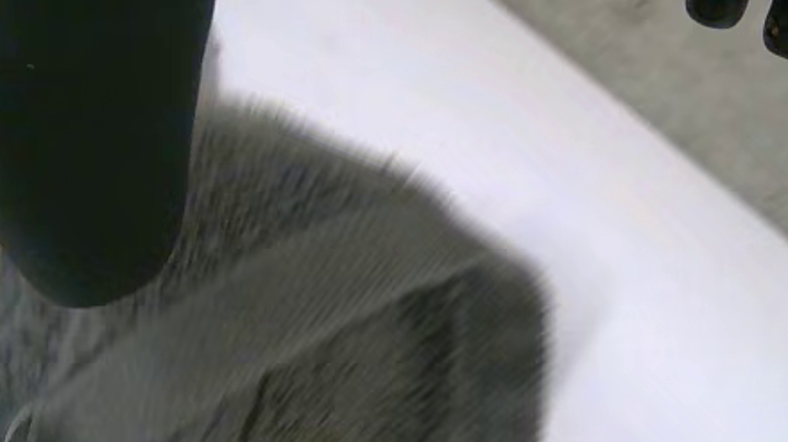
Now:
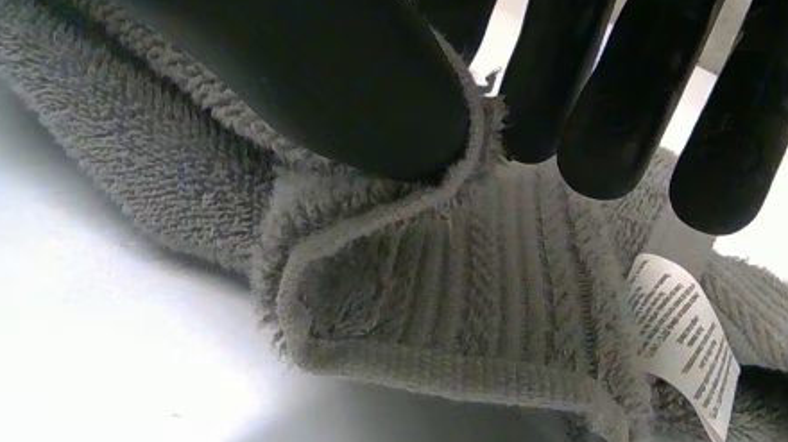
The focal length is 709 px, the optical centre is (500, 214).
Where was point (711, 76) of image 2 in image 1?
out of view
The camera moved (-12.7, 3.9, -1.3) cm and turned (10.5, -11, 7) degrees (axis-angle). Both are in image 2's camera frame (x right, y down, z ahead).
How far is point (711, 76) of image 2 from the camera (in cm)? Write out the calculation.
Match in image 1: out of view, so can't triangulate
Depth: about 66.9 cm
